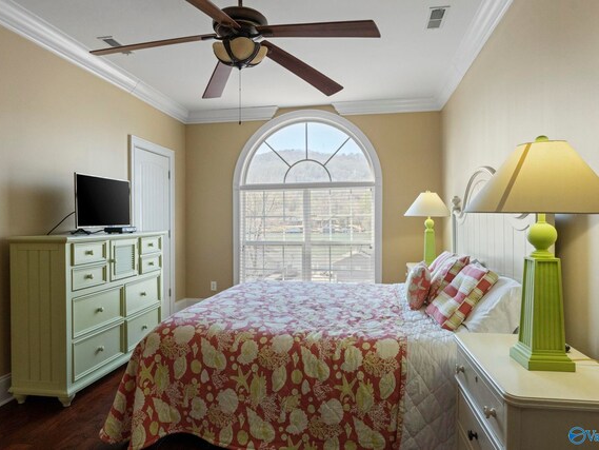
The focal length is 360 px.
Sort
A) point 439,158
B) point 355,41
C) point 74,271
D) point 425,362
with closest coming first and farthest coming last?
1. point 425,362
2. point 74,271
3. point 355,41
4. point 439,158

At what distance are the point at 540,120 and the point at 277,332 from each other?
5.59 feet

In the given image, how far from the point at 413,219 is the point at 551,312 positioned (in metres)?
3.23

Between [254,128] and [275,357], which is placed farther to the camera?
[254,128]

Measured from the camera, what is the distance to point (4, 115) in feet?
8.09

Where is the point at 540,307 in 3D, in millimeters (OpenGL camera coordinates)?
(805, -274, -1212)

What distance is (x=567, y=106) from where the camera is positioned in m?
1.56

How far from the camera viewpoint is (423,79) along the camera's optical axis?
373 cm

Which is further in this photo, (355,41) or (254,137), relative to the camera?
(254,137)

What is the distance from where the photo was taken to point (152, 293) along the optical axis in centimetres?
341

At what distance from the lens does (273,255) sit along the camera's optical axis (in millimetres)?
4727

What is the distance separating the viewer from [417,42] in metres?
2.96

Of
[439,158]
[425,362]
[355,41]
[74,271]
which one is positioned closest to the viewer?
[425,362]

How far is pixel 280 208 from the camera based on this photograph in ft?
15.4

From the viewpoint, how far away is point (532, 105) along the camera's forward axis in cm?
190

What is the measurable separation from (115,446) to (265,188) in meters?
3.25

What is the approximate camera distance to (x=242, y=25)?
73.5 inches

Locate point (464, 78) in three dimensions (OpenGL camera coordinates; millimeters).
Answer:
(1487, 1318, -3256)

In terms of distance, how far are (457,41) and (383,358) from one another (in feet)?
8.60

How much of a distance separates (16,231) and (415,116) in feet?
13.5

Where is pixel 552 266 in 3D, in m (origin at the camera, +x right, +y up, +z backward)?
(0.84, -0.14, -1.21)

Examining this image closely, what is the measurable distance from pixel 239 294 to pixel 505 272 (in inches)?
71.0
